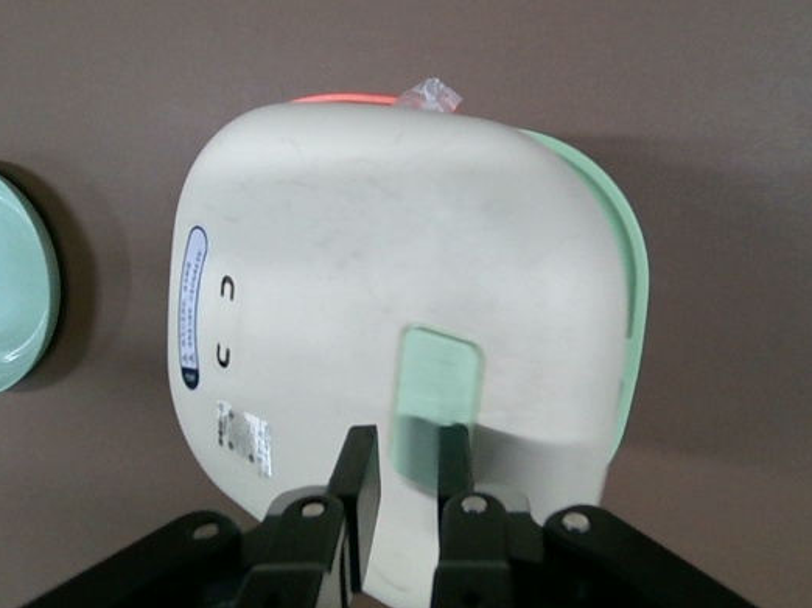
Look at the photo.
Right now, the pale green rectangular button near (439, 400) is 1.3 cm from the gripper tips.
